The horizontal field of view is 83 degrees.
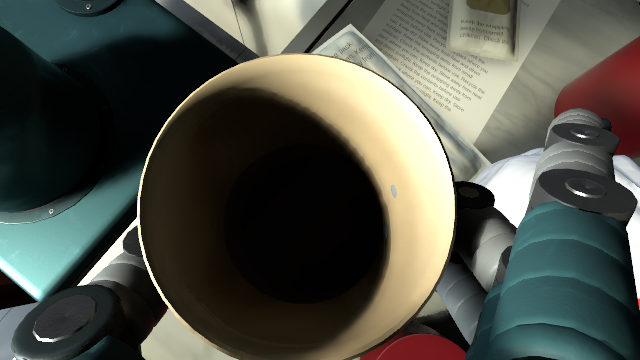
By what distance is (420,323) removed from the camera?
12.13 inches

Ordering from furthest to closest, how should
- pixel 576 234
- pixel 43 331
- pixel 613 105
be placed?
pixel 613 105
pixel 43 331
pixel 576 234

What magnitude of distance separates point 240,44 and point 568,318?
1.37 m

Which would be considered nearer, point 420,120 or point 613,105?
point 420,120

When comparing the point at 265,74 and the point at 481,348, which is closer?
the point at 481,348

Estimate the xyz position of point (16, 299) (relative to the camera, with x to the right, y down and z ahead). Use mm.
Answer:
(-589, 232, 704)

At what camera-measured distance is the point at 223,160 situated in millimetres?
133

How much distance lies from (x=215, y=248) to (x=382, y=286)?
62 millimetres

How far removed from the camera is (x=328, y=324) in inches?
4.33

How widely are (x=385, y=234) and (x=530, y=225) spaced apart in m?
0.08

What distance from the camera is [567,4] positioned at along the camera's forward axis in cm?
37.4

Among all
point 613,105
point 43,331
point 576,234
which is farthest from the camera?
point 613,105

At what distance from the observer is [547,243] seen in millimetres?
62

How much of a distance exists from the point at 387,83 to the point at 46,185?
13.94 inches

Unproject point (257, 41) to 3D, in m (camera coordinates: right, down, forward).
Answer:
(-0.190, -0.421, 1.103)

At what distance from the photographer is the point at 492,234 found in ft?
0.33

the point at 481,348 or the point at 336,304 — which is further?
the point at 336,304

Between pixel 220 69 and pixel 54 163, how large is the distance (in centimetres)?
18.4

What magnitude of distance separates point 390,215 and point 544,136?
0.28m

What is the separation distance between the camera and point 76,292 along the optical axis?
95mm

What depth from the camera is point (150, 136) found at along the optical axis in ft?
1.26

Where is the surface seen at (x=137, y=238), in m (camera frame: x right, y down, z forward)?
(-0.058, 0.019, 0.115)

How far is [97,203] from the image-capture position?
0.37 metres
